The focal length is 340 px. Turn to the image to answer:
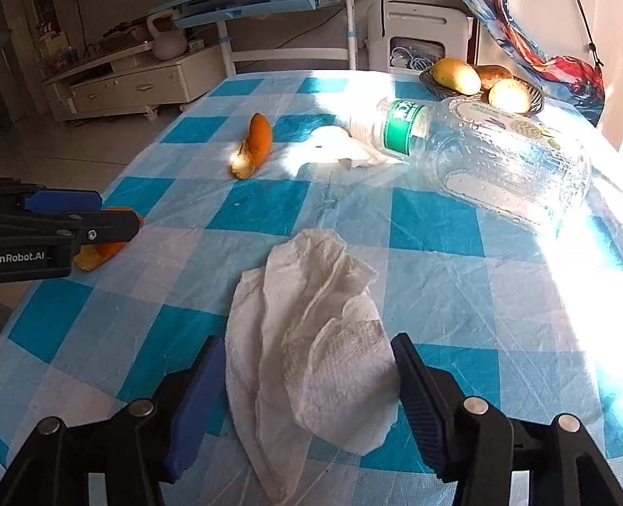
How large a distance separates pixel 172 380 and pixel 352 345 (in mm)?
59

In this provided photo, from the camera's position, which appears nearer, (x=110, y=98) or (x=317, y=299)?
(x=317, y=299)

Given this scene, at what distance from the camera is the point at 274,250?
0.170m

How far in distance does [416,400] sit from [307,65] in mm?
1610

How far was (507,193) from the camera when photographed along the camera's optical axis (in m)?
0.175

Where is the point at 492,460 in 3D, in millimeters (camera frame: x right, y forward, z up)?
(38, 52, -43)

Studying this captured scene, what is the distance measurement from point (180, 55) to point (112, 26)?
0.979 meters

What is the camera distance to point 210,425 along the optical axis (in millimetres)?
115

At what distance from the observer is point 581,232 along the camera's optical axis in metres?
0.168

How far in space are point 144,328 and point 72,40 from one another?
9.662 feet

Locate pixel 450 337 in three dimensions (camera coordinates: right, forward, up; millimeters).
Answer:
(61, 134, -37)

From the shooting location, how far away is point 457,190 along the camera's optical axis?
192 millimetres

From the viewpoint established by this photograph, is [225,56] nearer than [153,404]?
No

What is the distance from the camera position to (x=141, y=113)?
1618 mm

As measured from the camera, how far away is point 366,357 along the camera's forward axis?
0.105 meters

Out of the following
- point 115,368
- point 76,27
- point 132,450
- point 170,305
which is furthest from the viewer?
point 76,27

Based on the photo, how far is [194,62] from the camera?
1244 millimetres

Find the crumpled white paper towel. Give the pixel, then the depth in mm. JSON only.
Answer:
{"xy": [308, 351], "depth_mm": 111}
